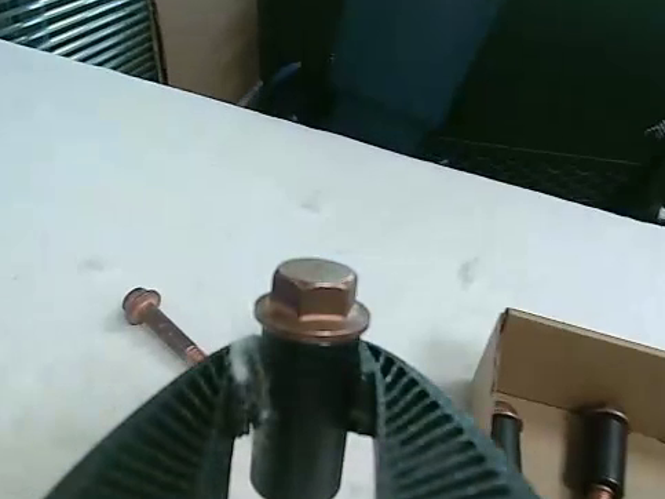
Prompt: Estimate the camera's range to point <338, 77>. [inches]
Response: about 23in

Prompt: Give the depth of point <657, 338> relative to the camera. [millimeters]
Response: about 377mm

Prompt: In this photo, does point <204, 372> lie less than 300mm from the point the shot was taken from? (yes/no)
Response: yes

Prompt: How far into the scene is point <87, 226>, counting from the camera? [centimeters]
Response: about 37cm

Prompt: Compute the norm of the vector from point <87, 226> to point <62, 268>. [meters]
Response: about 0.04m

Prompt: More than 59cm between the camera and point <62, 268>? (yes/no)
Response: no

